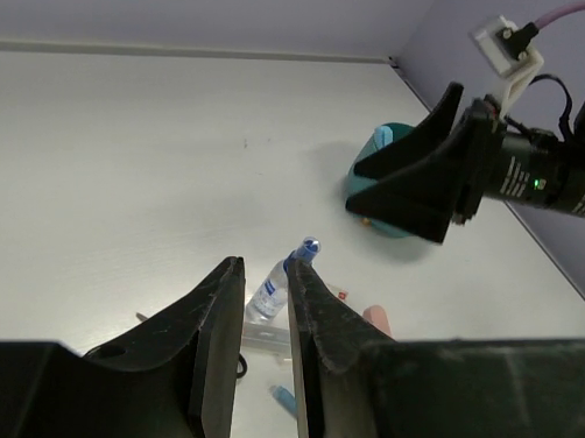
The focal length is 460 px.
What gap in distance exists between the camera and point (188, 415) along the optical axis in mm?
67

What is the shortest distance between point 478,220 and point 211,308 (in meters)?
0.73

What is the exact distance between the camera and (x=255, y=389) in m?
0.43

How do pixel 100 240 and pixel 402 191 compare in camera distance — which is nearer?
pixel 402 191

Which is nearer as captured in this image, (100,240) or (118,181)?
(100,240)

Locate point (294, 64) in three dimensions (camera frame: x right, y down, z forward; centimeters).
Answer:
(0.3, -27.5, 81.0)

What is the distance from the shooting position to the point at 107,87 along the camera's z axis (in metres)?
0.59

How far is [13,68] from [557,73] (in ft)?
2.70

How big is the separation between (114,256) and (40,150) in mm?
153

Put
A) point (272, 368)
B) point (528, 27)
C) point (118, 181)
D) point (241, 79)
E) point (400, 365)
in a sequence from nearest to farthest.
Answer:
point (400, 365) < point (528, 27) < point (272, 368) < point (118, 181) < point (241, 79)

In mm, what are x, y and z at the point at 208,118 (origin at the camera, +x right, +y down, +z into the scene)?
(-118, -140, 630)

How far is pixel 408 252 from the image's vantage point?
633mm

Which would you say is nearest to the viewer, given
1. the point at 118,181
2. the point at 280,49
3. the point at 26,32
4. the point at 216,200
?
the point at 118,181

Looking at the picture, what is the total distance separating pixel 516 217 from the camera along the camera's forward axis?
80.6cm

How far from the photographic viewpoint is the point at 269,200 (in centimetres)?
58.3

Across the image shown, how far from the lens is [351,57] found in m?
0.95

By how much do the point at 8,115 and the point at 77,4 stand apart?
204 millimetres

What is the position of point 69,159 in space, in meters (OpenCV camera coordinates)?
(-0.247, -0.066, 0.495)

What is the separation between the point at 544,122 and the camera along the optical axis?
80.1cm

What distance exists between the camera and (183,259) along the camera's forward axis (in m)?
0.48

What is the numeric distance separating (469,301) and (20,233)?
1.791 feet

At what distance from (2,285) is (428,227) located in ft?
1.19

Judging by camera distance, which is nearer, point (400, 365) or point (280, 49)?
point (400, 365)
